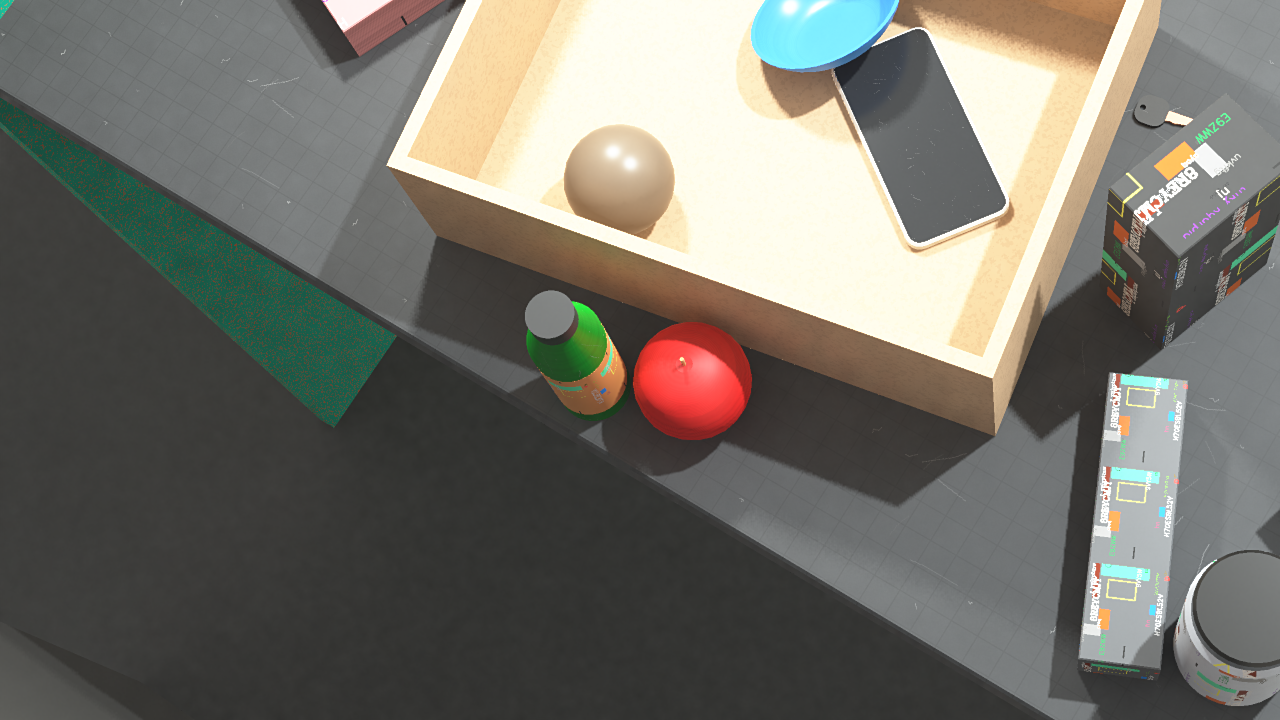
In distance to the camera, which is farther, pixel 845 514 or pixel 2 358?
pixel 2 358

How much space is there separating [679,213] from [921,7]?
0.707ft

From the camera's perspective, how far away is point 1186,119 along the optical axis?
4.477 ft

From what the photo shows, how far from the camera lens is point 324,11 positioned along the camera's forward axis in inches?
59.22

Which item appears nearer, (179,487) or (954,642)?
(954,642)

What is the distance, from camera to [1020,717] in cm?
215.4

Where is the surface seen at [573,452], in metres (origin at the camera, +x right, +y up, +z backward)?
(-0.073, -0.102, -2.326)

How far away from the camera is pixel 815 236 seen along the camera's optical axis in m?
1.383

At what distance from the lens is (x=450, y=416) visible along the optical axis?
7.757 ft

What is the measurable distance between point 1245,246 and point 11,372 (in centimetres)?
164.5

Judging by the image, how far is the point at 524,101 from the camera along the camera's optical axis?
57.12 inches

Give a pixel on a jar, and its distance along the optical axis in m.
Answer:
(1232, 629), 1.143 m

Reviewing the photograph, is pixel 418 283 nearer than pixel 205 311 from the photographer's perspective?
Yes

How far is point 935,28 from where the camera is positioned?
1415 millimetres

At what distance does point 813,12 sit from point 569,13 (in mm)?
170

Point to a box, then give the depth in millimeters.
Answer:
(1192,221), 1175 millimeters

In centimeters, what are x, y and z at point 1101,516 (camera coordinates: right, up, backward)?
(27.5, -9.3, -125.8)

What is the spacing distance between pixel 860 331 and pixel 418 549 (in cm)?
117.1

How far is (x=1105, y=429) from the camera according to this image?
4.180 ft
